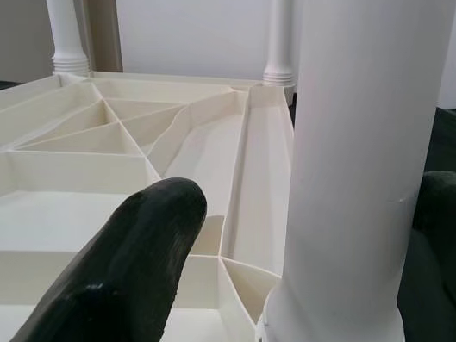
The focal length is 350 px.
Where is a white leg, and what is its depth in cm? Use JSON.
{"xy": [380, 7], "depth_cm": 6.7}
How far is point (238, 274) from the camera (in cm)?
15.2
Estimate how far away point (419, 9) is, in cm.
6.8
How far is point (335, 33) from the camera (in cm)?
7.1
